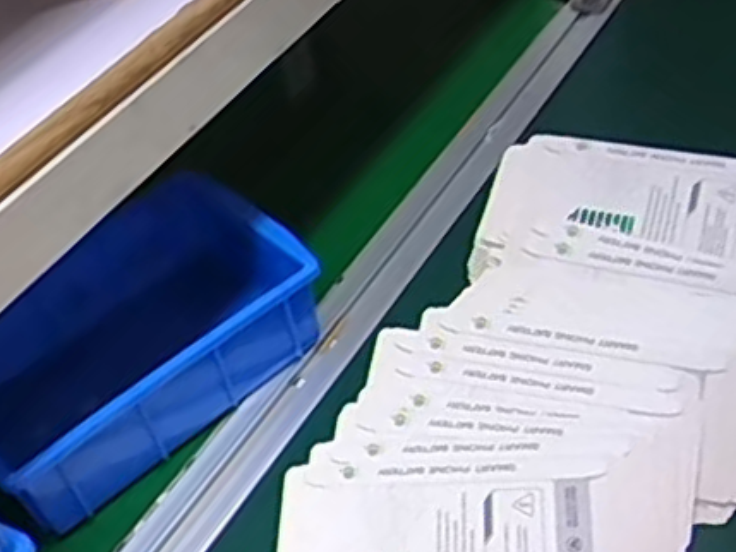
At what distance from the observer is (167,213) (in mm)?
637

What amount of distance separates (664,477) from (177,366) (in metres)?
0.255

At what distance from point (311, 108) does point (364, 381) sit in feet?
2.056

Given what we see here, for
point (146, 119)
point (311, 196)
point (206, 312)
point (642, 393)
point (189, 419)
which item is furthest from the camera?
point (311, 196)

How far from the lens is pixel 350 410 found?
1.753ft

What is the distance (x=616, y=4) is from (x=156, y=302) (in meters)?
0.450

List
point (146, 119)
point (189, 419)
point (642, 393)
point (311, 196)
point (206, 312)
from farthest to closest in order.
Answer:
point (311, 196) > point (206, 312) > point (189, 419) > point (642, 393) > point (146, 119)

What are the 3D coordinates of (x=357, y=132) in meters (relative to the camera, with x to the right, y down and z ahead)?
(-0.011, -0.159, 1.116)

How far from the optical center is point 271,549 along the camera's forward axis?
50.1 cm

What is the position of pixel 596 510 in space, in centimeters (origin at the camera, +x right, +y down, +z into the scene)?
(10.9, 11.2, 47.7)

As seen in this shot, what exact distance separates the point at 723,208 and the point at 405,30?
0.491 metres

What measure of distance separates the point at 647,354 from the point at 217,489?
23.6 cm

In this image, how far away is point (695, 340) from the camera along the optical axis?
1.669 ft

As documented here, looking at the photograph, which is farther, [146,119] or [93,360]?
[93,360]

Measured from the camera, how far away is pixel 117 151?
43.5 centimetres

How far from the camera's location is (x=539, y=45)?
0.841m

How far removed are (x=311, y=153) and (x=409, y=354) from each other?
2.138 feet

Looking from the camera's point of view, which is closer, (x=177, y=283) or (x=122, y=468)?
(x=122, y=468)

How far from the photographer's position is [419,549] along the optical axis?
485 millimetres

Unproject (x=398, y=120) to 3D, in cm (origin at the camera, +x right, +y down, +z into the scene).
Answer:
(3.3, -16.7, 107.7)

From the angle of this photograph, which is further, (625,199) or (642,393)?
(625,199)

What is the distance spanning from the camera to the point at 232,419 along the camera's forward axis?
0.568 m

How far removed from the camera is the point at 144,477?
55.4cm
